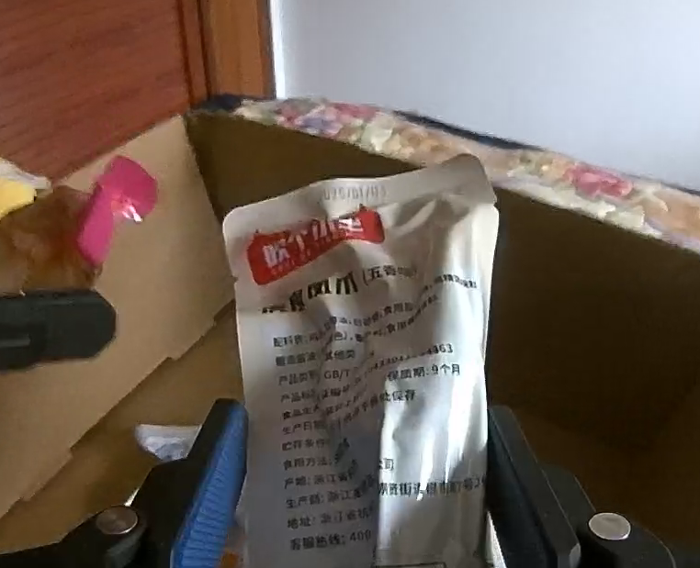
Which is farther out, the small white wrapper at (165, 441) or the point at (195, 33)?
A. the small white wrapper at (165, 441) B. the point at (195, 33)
B
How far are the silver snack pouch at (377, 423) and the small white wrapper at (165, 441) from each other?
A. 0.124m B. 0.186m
B
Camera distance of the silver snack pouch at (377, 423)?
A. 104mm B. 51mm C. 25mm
A
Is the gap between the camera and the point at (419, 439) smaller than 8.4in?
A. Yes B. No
A
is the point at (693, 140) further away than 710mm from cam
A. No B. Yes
B
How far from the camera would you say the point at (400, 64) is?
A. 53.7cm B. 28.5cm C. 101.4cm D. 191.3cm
D
